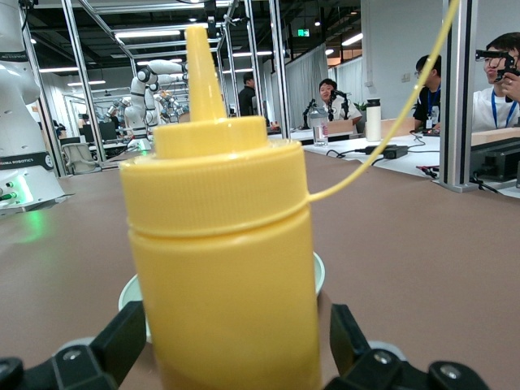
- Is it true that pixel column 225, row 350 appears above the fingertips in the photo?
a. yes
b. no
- b.
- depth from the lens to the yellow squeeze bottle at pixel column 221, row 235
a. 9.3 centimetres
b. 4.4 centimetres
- a.
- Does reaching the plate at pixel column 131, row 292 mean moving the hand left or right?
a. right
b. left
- b.
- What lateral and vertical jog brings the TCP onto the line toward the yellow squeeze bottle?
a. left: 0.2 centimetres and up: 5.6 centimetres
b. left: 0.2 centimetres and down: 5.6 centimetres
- a.
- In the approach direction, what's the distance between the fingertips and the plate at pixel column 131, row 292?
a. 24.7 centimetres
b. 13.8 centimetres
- b.
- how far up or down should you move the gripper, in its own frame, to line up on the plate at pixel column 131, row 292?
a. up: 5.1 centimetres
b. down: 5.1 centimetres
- b.
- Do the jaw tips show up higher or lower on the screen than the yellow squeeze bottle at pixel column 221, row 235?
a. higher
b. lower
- b.
